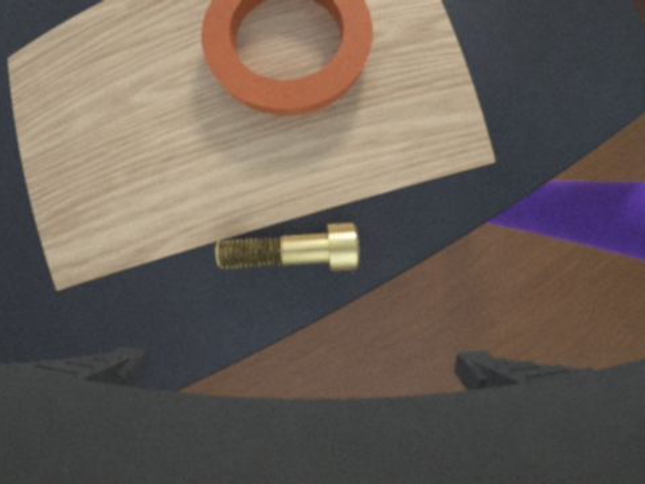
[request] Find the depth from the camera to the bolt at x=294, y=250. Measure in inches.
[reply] ~9.5 inches
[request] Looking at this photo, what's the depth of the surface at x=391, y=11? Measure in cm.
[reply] ~24.5 centimeters
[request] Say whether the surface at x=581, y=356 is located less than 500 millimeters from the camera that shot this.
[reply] No
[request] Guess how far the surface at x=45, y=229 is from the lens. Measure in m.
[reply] ~0.258 meters
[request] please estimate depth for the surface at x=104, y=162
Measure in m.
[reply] ~0.253 meters
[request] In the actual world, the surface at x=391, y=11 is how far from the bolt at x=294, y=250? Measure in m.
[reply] ~0.190 meters
